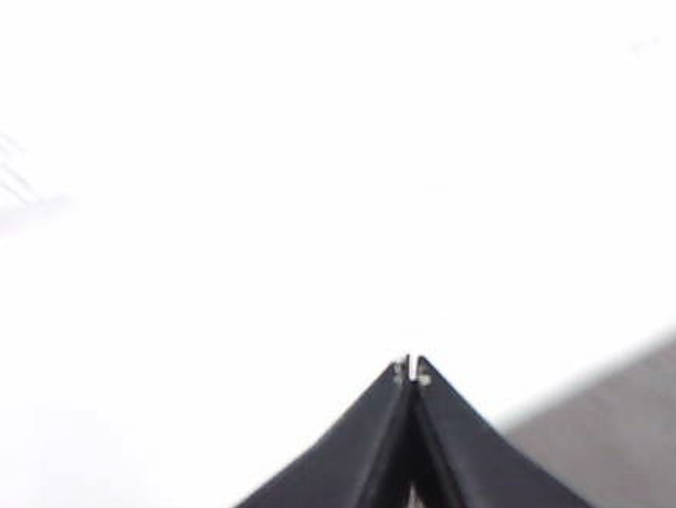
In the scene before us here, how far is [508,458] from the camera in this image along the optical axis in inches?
3.58

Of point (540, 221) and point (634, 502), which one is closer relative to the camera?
point (634, 502)

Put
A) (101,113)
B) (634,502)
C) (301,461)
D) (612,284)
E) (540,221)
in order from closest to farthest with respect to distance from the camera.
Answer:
(301,461)
(101,113)
(634,502)
(540,221)
(612,284)

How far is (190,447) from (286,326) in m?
0.174

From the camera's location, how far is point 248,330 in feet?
2.778

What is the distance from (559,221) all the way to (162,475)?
606 mm

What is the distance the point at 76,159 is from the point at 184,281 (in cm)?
16.8

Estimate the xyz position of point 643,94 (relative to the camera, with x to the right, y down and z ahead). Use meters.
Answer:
(0.429, -0.224, 0.962)

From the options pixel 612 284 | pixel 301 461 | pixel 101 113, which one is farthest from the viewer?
pixel 612 284

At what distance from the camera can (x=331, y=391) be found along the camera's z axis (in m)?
0.915

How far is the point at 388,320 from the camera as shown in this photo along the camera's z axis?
921mm

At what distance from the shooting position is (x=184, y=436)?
0.846 meters

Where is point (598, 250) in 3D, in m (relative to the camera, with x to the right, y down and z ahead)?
(0.384, -0.005, 1.022)

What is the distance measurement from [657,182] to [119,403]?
2.575 feet

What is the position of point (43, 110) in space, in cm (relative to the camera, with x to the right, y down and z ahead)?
(-28.1, -13.9, 71.7)

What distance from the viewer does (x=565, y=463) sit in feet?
3.041

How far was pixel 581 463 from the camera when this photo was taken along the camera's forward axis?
3.017 feet

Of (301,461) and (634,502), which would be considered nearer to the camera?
(301,461)

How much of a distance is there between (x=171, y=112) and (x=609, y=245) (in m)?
0.647

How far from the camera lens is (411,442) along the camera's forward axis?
116 millimetres

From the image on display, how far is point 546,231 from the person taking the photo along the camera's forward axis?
0.978 m

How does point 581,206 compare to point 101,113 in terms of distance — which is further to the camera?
point 581,206

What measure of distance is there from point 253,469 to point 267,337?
169 millimetres
